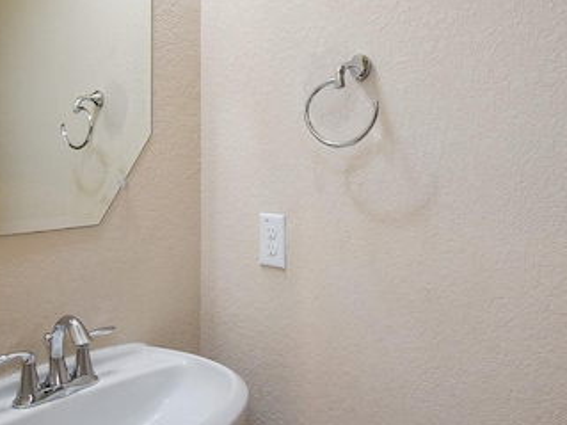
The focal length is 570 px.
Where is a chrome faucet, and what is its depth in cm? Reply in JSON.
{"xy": [55, 365], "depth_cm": 97.3}
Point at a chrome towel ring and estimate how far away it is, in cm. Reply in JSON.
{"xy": [338, 82], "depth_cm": 103.6}
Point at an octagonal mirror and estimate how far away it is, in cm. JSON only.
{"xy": [9, 36], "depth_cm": 100.9}
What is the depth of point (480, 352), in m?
0.94
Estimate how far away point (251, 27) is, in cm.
118.8
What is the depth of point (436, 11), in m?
0.97
